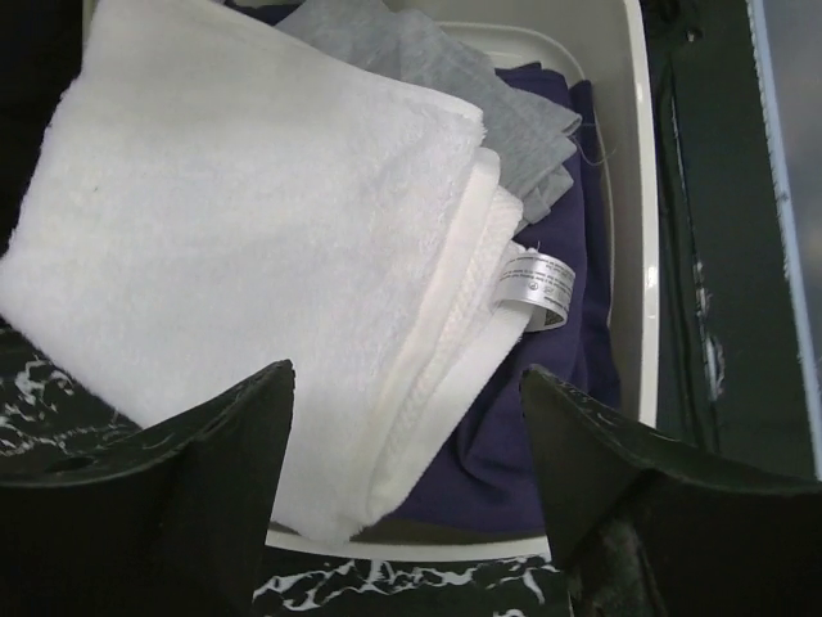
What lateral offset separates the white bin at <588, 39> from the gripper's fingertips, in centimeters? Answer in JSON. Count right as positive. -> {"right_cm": 11.4}
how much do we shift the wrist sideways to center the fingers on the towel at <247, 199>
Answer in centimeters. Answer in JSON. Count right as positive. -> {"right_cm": -7.7}
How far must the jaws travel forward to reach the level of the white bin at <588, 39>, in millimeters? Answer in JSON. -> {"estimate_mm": 261}
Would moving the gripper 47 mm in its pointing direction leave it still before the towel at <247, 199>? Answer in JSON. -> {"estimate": true}
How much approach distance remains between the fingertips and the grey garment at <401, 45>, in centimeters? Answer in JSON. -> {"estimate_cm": 23.6}
